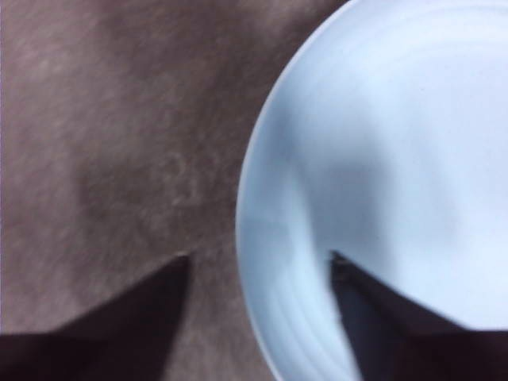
For alignment with the plate near 380,159, would you move the gripper left or right? Tell me briefly. Answer: Right, I think.
